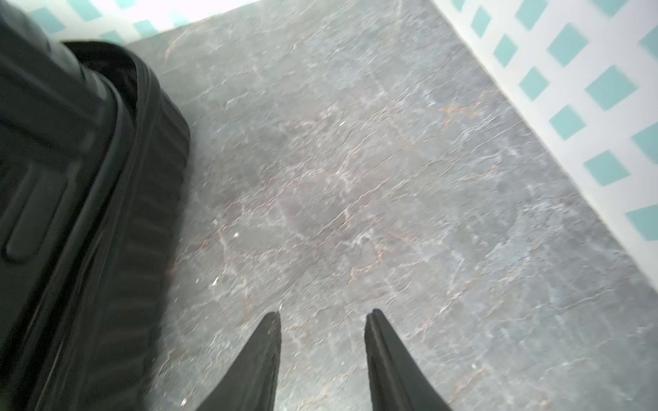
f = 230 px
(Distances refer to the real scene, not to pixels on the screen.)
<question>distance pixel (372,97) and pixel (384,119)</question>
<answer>1.5 inches</answer>
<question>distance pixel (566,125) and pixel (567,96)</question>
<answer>1.2 inches</answer>
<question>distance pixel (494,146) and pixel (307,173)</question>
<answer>8.6 inches</answer>
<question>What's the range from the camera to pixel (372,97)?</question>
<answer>12.0 inches</answer>
